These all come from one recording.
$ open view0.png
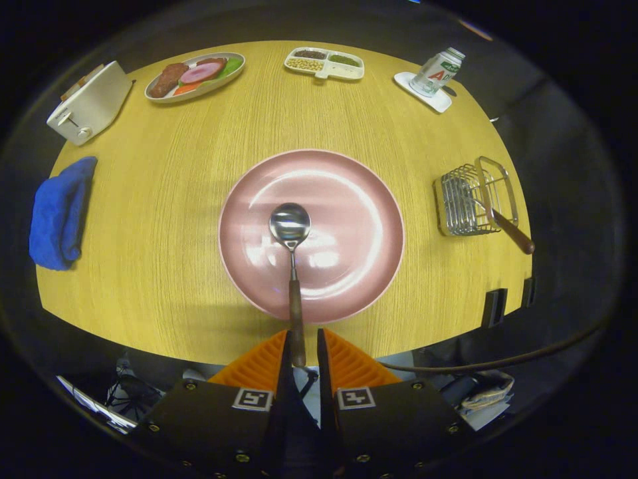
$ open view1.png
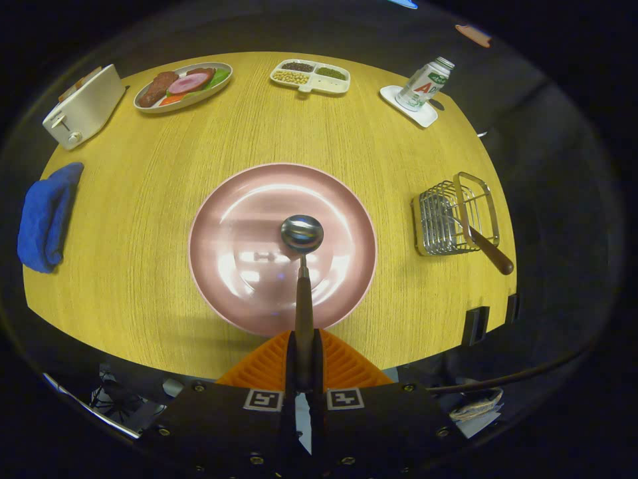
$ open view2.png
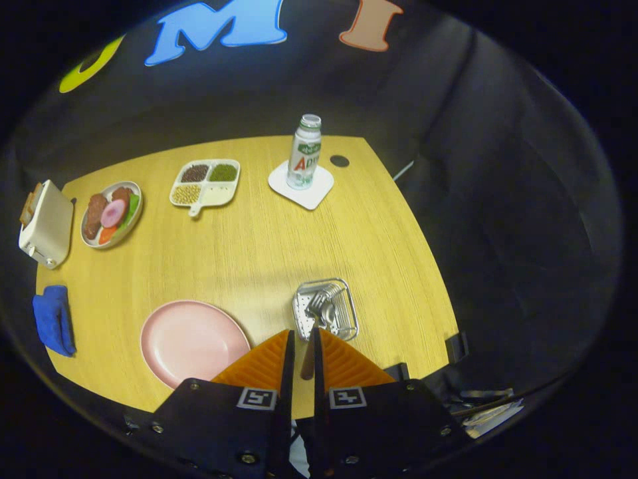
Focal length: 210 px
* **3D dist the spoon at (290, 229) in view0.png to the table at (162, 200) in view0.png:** 0.169 m.
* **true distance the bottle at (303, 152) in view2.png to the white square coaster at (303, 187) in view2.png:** 0.121 m.
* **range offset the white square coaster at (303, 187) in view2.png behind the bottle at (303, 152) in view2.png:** 0.107 m.
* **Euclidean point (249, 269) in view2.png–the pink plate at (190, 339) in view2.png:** 0.183 m.
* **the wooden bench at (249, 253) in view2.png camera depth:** 0.388 m.
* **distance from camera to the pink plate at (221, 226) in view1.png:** 0.216 m.
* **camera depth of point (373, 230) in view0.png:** 0.250 m.
